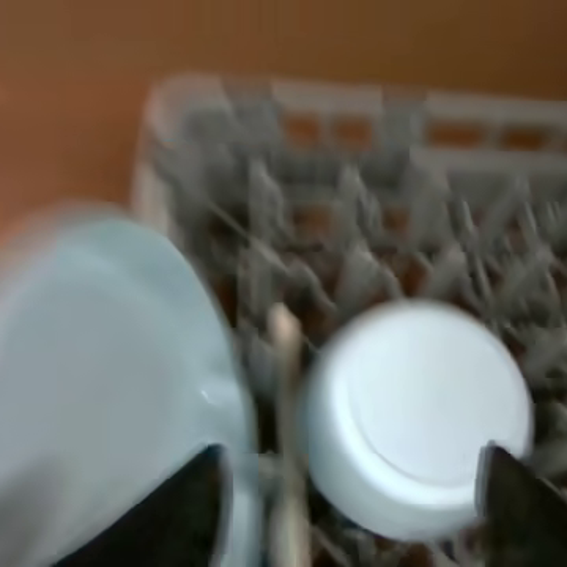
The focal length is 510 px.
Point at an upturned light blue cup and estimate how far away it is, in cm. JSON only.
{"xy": [415, 418], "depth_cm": 22.9}
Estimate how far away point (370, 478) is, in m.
0.219
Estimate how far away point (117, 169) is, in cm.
38.8
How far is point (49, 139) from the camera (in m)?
0.394
